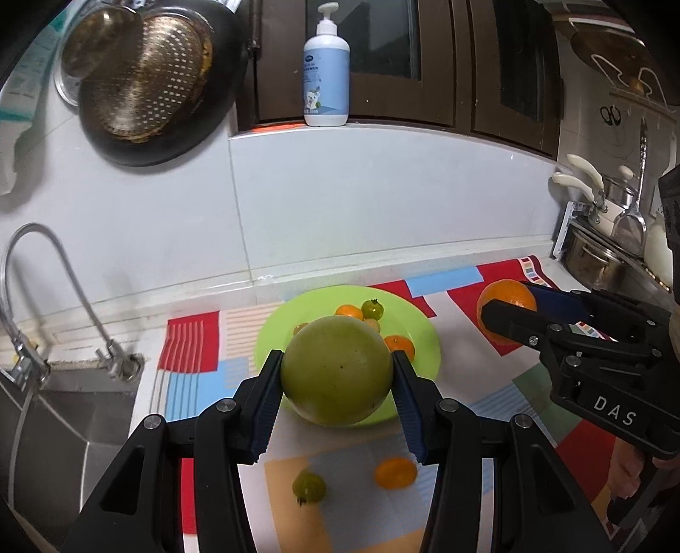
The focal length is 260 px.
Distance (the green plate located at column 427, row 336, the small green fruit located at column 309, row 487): 8.7 inches
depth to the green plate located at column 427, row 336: 12.1 inches
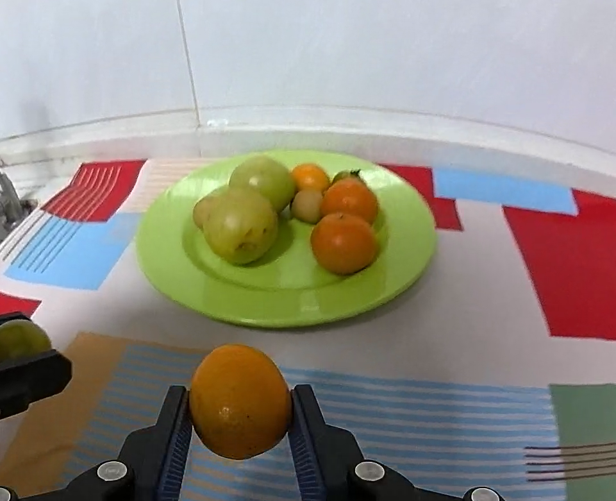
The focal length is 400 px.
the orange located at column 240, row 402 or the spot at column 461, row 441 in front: The orange located at column 240, row 402
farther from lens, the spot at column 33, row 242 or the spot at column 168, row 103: The spot at column 168, row 103
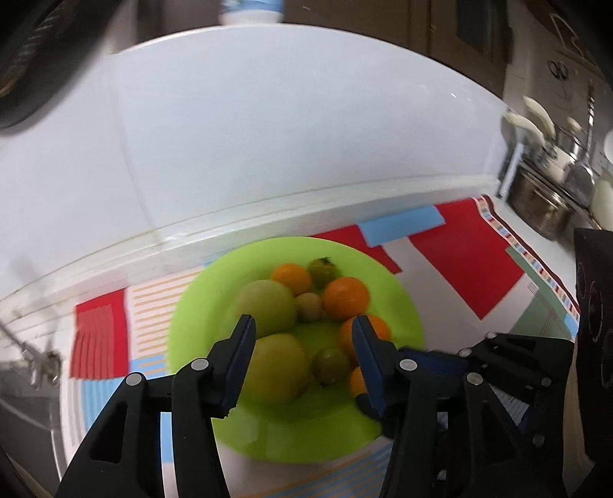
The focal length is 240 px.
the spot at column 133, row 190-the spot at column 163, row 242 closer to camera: The spot at column 133, row 190
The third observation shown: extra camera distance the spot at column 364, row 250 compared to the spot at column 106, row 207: 4.3 inches
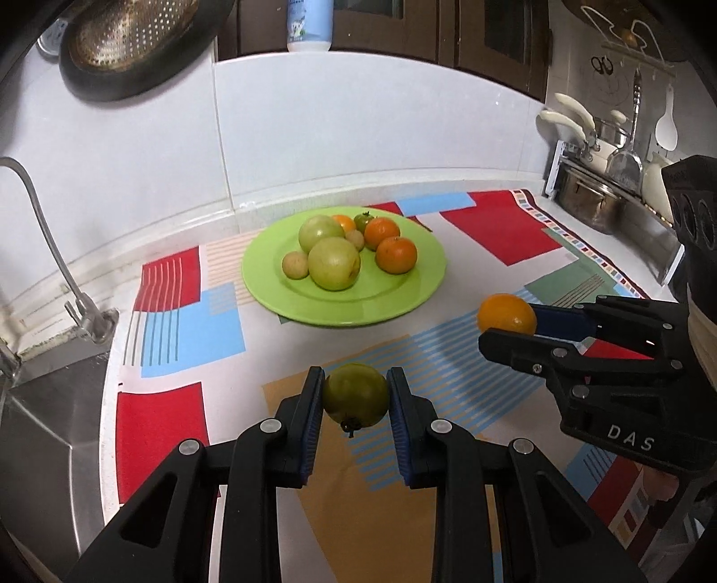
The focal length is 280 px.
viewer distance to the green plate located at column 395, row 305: 9.3 inches
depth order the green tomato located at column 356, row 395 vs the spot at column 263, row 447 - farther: The green tomato located at column 356, row 395
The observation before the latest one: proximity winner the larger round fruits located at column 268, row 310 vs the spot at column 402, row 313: The larger round fruits located at column 268, row 310
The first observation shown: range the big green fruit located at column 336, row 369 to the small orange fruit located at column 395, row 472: 5.9 inches
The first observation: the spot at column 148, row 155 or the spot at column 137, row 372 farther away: The spot at column 137, row 372
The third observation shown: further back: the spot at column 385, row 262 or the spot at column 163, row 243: The spot at column 385, row 262
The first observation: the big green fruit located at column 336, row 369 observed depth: 3.5 inches
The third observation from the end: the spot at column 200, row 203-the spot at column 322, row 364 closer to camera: The spot at column 322, row 364
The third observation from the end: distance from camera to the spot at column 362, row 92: 13.9 inches
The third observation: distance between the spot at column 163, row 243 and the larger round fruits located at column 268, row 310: 5.8 inches
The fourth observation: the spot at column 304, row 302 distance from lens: 9.6 inches
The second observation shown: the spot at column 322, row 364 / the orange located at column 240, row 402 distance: 4.7 inches
